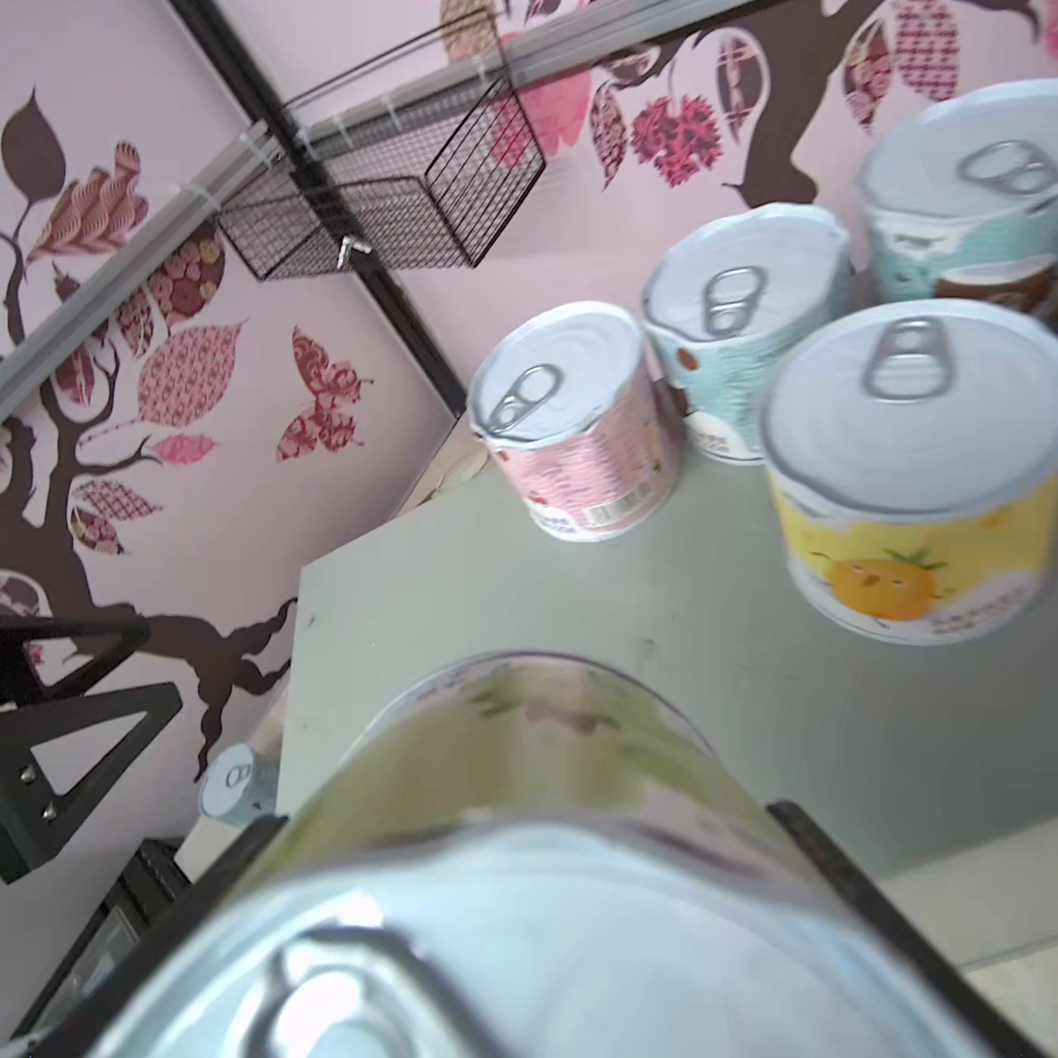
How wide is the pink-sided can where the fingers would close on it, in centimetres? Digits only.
6.4
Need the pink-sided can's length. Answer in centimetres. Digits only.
9.4
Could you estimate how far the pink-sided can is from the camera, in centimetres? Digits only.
22.4
